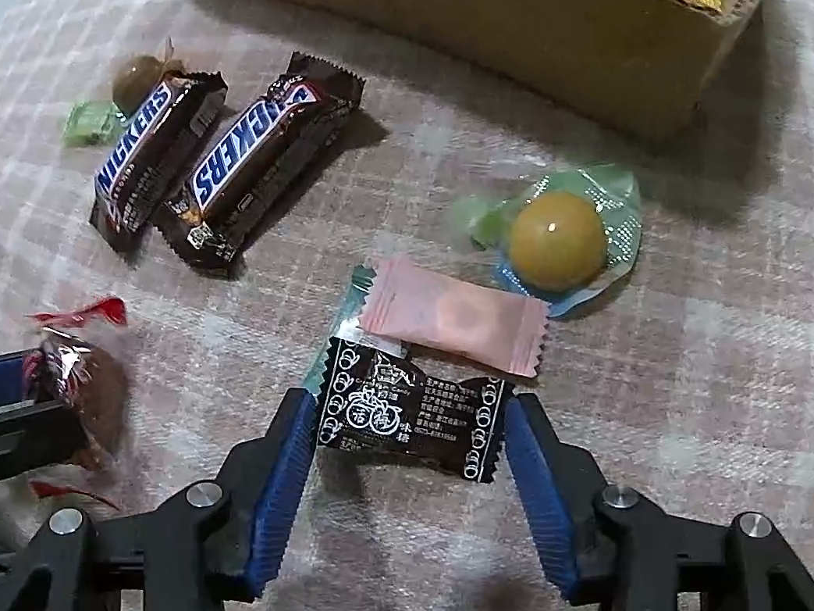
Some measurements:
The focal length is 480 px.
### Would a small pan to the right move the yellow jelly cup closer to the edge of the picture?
no

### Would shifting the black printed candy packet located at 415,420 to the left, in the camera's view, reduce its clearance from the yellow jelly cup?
no

